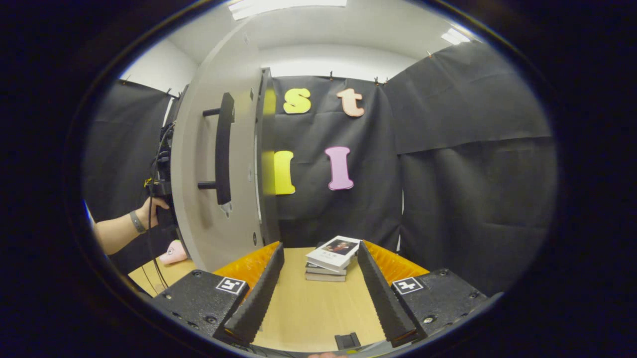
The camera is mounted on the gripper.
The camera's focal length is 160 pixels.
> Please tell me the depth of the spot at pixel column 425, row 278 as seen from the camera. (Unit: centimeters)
6.2 cm.
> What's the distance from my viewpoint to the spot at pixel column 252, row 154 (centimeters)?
Looks like 42.4 cm.
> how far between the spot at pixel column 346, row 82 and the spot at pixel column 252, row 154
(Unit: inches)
Straight line: 39.4 in.
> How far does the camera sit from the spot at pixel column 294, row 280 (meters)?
Somewhere near 0.549 m.
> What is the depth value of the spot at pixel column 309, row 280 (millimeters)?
548 mm.
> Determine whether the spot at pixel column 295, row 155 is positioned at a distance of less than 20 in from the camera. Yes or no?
no
